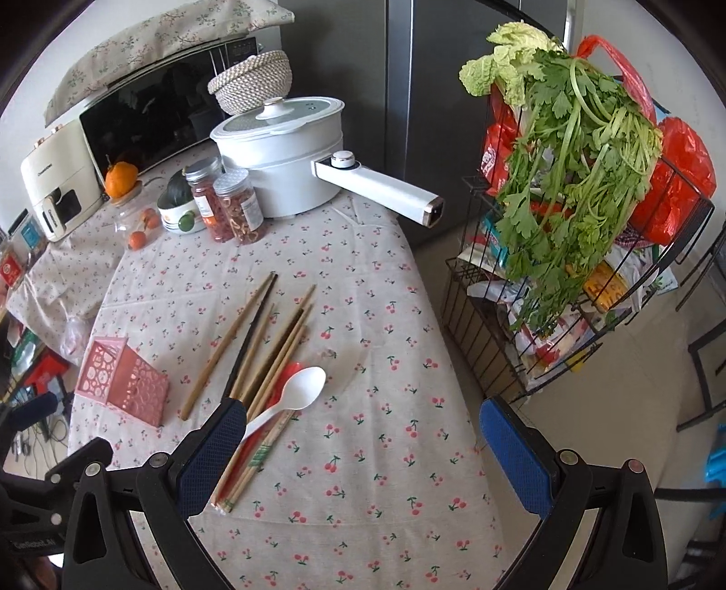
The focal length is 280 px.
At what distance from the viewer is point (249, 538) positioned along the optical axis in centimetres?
19.2

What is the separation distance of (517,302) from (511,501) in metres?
0.44

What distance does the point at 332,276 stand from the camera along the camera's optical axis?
38.4 cm

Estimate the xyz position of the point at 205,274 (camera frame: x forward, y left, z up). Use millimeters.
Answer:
(394, 258, 73)

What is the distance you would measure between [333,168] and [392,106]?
0.27 m

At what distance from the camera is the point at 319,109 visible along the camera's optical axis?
35.9 centimetres

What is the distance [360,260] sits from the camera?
1.312 ft

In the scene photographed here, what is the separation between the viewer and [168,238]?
45.6cm

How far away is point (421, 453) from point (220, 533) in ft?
0.74

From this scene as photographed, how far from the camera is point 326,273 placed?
0.39 m

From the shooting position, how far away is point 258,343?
0.33m

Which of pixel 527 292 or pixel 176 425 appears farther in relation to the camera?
pixel 527 292

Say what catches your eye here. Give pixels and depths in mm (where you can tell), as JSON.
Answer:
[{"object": "pink perforated holder", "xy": [124, 385]}, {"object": "wire rack", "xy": [485, 342]}, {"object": "red spoon", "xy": [284, 375], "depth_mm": 296}, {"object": "white plastic spoon", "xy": [290, 399], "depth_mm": 270}]

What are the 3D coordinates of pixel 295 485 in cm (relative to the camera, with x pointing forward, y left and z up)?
(23.0, 6.8, -16.0)

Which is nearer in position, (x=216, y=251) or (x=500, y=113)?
(x=500, y=113)

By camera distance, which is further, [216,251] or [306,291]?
[216,251]

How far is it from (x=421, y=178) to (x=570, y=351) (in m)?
0.50

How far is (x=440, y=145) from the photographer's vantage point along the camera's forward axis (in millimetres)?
556
